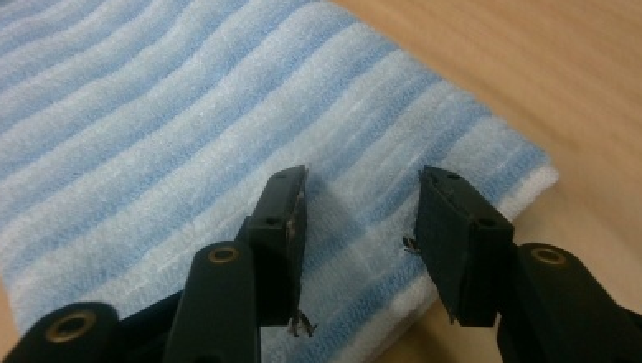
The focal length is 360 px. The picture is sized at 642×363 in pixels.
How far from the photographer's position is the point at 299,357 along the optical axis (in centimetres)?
8.7

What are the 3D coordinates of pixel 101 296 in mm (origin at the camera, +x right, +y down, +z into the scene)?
(-60, 31, 99)

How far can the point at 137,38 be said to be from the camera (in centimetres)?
16.7

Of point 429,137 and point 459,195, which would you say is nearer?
point 459,195

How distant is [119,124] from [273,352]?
0.10 metres

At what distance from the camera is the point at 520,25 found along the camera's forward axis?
142 mm

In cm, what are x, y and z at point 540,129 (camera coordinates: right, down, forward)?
(7.7, -1.8, 12.4)

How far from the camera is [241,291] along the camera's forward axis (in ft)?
0.20

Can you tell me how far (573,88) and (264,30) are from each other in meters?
0.12

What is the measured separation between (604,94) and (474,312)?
0.11 metres

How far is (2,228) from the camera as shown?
0.12 m

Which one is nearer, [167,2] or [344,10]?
[344,10]

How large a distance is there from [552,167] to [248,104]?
0.342ft

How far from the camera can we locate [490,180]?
0.316 feet

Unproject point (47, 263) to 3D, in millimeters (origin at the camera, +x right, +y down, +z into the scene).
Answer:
(-80, 24, 105)

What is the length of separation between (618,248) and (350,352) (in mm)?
88

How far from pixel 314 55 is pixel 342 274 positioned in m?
0.08

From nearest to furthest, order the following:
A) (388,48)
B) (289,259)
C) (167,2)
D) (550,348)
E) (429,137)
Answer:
1. (550,348)
2. (289,259)
3. (429,137)
4. (388,48)
5. (167,2)

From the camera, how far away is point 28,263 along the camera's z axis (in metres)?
0.11

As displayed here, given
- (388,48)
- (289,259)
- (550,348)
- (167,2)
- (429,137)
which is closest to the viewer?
(550,348)

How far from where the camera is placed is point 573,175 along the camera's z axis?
116 mm

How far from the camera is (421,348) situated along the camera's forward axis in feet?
0.32

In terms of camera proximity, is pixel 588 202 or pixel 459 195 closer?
pixel 459 195
